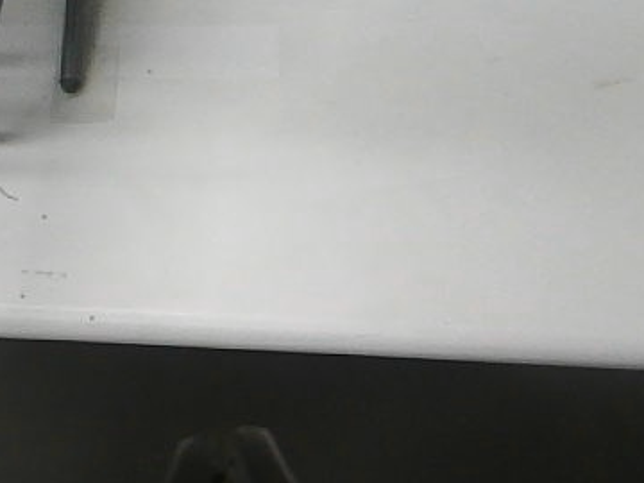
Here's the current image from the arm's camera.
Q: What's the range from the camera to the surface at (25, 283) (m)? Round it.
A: It's about 0.37 m away.
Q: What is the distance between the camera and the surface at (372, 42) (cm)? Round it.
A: Estimated at 42 cm.
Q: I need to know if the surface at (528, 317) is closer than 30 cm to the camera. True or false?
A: false
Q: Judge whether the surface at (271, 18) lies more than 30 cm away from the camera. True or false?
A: true
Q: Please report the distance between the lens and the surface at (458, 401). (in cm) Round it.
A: 99 cm from the camera.
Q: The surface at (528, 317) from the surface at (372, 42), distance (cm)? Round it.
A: That's roughly 15 cm.
